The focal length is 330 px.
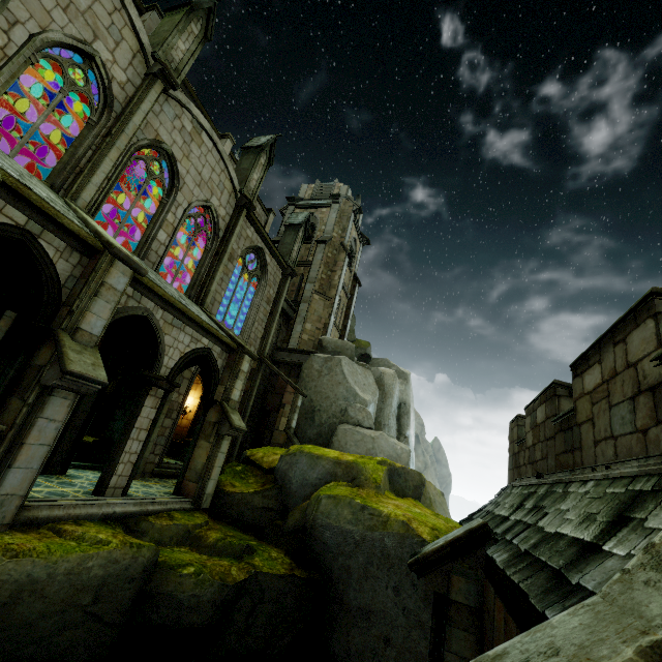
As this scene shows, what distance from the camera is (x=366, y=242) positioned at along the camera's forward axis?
105 feet

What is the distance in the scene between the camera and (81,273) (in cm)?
747

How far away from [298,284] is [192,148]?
12754 millimetres

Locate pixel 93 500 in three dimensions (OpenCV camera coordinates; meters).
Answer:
(-5.67, 4.04, 7.90)

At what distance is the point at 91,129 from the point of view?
10047 mm

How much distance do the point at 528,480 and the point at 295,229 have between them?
65.2 feet

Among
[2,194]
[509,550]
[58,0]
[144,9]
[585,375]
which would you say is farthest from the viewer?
[144,9]

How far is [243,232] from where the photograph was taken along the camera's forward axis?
17578 millimetres

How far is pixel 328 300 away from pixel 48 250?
743 inches

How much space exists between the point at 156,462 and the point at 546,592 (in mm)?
14309

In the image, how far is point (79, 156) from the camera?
9.76m

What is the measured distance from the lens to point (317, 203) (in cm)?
2825

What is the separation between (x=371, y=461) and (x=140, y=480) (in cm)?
848

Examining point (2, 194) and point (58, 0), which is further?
point (58, 0)

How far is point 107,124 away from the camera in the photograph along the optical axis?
1037 cm

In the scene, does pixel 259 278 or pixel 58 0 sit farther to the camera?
pixel 259 278

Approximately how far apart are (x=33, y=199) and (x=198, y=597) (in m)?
8.64

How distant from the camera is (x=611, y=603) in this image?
201 cm

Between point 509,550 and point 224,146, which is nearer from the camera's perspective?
point 509,550

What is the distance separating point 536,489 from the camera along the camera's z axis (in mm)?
6340

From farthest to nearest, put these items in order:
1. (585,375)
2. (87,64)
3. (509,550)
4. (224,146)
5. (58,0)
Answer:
(224,146)
(87,64)
(58,0)
(585,375)
(509,550)

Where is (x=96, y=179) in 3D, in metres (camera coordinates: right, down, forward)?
(-6.95, -4.49, 9.81)

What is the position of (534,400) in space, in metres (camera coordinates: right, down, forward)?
(5.16, 1.77, 8.41)
